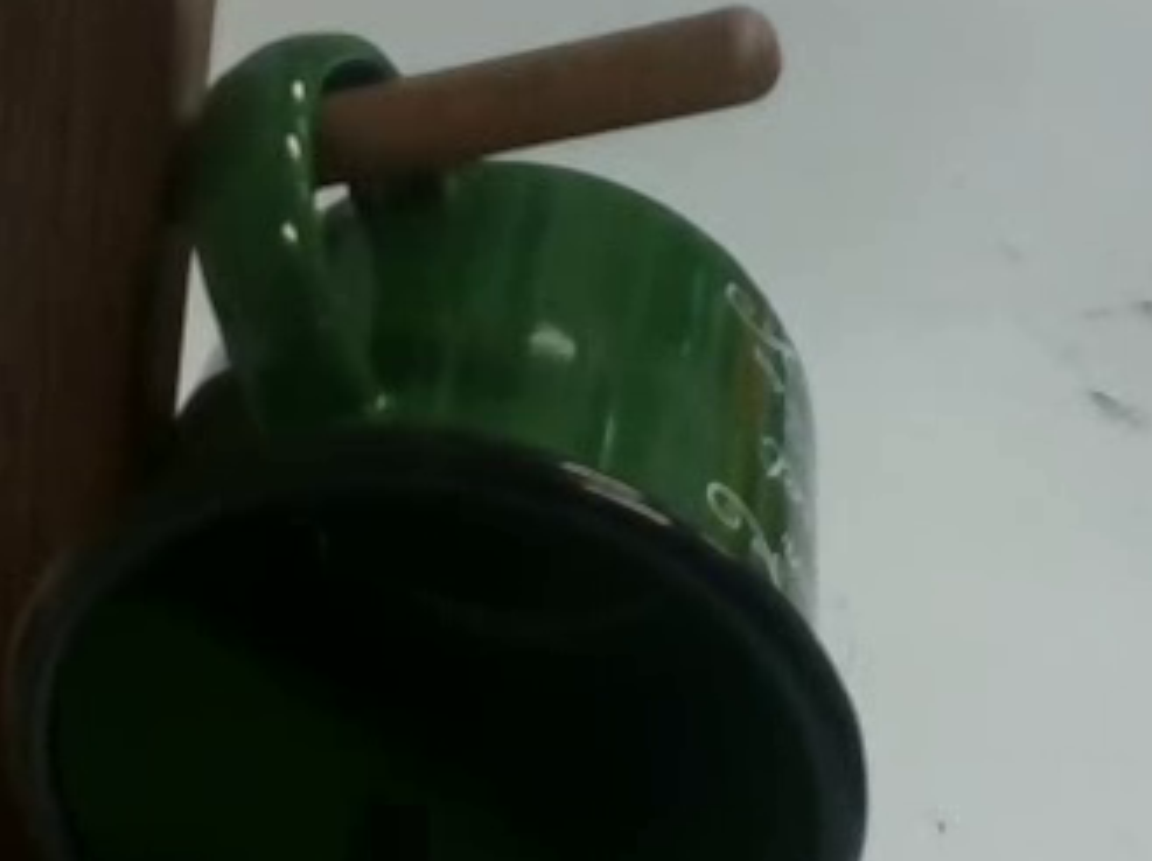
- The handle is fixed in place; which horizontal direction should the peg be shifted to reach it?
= left
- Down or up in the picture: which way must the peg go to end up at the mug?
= down
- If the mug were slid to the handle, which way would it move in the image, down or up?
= up
